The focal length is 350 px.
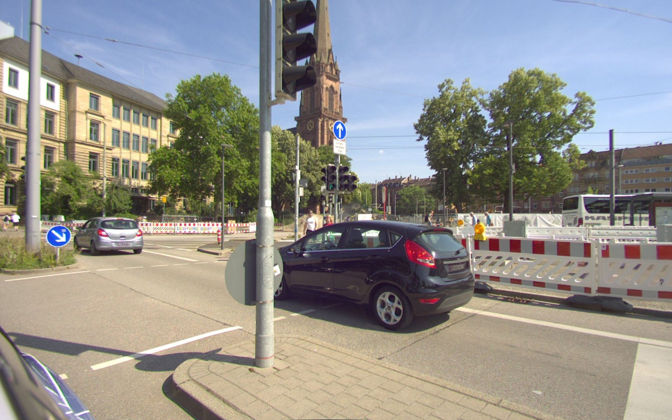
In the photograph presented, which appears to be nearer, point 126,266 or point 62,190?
point 126,266

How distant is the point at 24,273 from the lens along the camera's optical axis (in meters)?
8.98

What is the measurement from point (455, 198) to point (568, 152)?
663 inches

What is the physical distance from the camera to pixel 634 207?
71.8ft

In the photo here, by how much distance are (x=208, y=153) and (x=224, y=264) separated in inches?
1367

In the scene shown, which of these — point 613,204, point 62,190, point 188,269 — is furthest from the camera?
point 62,190

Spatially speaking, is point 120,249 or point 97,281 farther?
point 120,249

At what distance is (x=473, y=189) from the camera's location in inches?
1839

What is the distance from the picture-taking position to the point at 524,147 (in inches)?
1613

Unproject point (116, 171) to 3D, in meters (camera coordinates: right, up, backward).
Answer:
(-34.88, 5.85, -56.84)

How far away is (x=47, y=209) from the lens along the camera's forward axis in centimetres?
4100

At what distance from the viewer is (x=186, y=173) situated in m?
45.0

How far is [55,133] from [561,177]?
64.3 m

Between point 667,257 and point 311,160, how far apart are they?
177 ft

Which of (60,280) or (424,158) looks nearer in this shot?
(60,280)

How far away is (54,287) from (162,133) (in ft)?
200

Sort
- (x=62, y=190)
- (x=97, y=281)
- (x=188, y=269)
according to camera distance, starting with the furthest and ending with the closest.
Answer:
(x=62, y=190) → (x=188, y=269) → (x=97, y=281)

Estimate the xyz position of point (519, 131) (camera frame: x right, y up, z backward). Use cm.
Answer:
(2316, 928, -4279)

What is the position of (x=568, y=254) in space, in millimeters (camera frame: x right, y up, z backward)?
(4232, -789, -6207)

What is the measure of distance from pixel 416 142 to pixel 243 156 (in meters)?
25.1

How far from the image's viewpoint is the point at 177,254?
1465 centimetres

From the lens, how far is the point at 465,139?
47.8 meters

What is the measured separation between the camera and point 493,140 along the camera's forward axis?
48447 millimetres
